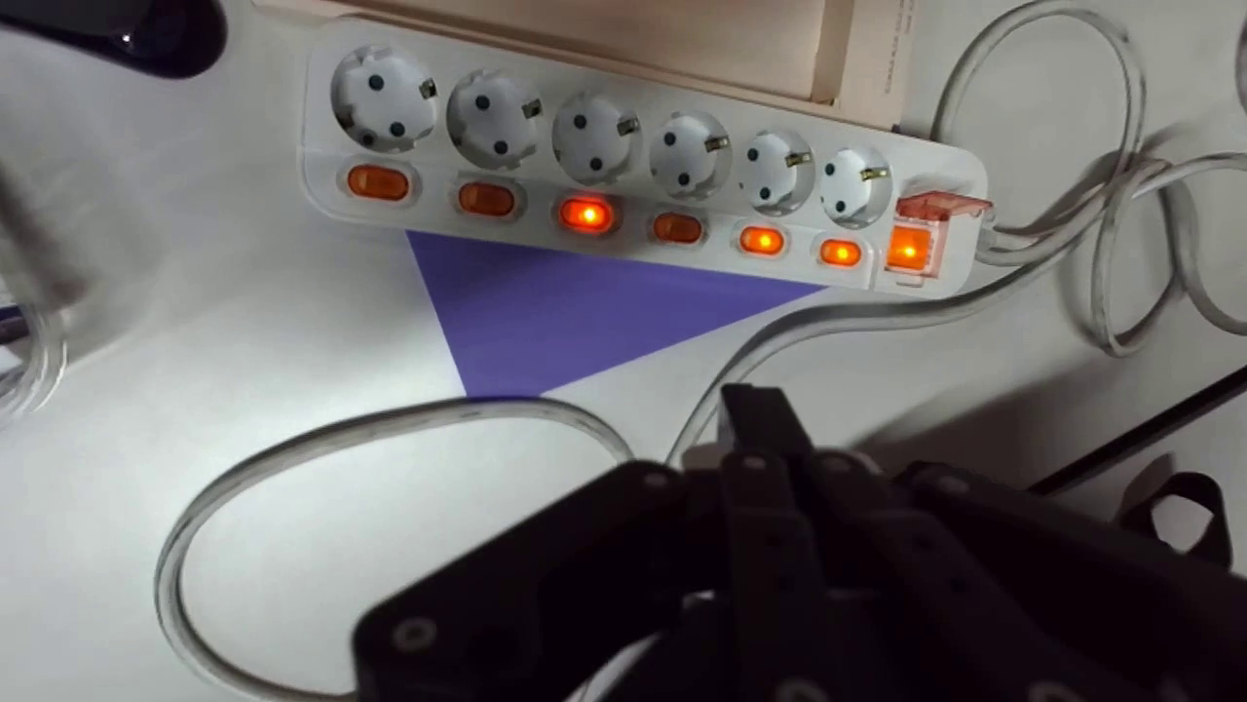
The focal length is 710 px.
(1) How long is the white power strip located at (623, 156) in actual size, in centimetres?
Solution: about 31.2 cm
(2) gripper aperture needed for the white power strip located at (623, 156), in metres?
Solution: about 0.074 m
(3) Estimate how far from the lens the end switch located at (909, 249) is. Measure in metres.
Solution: about 0.351 m
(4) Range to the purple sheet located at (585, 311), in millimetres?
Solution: about 352 mm
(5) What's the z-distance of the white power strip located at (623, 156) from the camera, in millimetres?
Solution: about 317 mm
